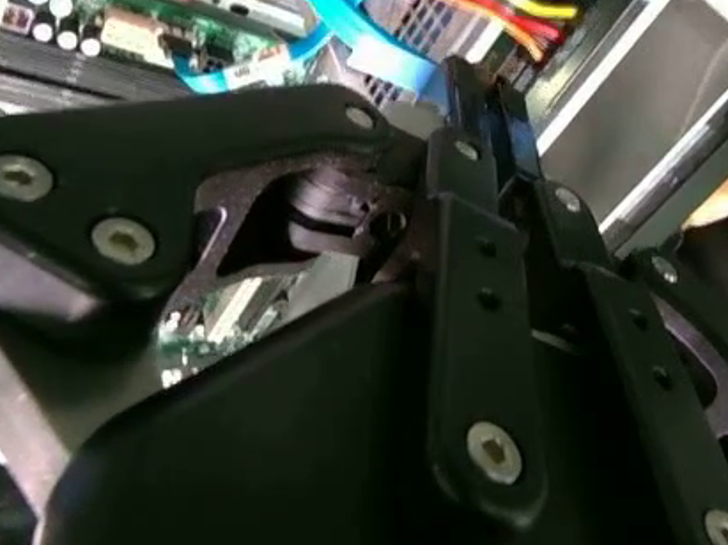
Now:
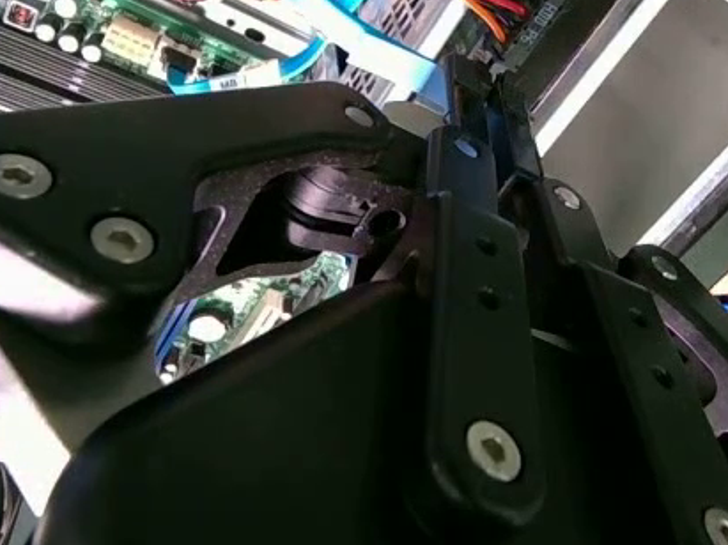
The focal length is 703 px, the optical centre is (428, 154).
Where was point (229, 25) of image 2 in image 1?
[215, 3]
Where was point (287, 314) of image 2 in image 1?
hidden
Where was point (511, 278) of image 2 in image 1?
on the gripper
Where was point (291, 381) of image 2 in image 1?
on the gripper
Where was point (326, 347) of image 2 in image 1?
on the gripper
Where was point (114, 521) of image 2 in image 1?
on the gripper
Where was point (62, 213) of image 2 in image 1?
on the gripper
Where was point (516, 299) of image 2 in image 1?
on the gripper
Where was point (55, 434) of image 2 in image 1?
on the gripper
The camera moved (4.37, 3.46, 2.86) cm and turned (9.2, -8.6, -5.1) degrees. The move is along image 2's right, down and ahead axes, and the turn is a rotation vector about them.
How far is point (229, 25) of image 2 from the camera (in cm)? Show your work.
Match in image 1: (215, 3)
Lens distortion: small
Corrected for the turn = (215, 3) rotated by (-9.2, 8.6, 5.1) degrees = (338, 108)
Parallax in x = 338 - 229 = 109 px
Pixels from centre = 338 - 428 = -90 px
Depth = (focal length * move right - pixels from centre * move ahead) / parallax = (703 * 4.37 - (-90) * 2.86) / 109 = (3072.11 - (-257.4)) / 109 = 3329.51 / 109 = 30.5 cm
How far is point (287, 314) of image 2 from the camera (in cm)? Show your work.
Match in image 1: hidden, so can't triangulate
Depth: about 38.2 cm
